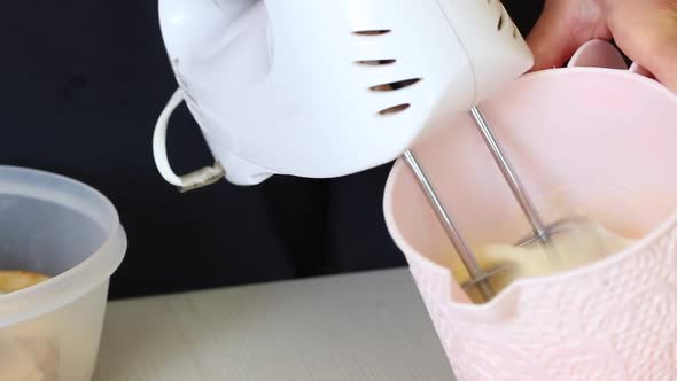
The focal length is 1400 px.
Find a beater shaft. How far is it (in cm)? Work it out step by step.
Pixel: (450, 227)
Edge pixels: (406, 150), (490, 297)
Apparent size = √((490 - 406)² + (297 - 150)²) = 169 px
Actual size ≈ 11.6 cm
Distance from the camera = focal length × actual size / apparent size = 1400 × 11.6 / 169 = 96.1 cm
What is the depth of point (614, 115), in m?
0.974
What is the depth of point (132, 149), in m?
1.207
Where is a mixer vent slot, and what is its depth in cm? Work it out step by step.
Pixel: (395, 85)
Edge pixels: (371, 90), (420, 79)
Apparent size = √((420 - 371)² + (90 - 79)²) = 50 px
Actual size ≈ 3.2 cm
Distance from the camera = focal length × actual size / apparent size = 1400 × 3.2 / 50 = 89.6 cm
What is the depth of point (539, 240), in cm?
100.6
